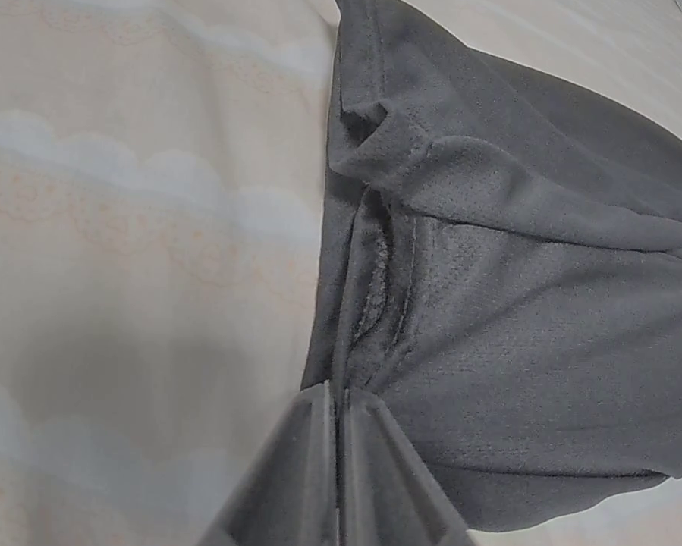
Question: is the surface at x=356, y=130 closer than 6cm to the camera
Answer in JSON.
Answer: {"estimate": false}

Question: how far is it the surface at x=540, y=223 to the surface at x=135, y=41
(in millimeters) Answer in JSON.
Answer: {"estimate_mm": 176}

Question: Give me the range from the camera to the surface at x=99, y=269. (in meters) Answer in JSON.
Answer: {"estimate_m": 0.093}

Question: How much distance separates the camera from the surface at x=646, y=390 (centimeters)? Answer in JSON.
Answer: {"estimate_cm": 15.0}

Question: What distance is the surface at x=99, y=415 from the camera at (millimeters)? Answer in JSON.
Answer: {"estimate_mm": 82}

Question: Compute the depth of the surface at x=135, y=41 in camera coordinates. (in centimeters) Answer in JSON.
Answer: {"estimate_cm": 12.0}

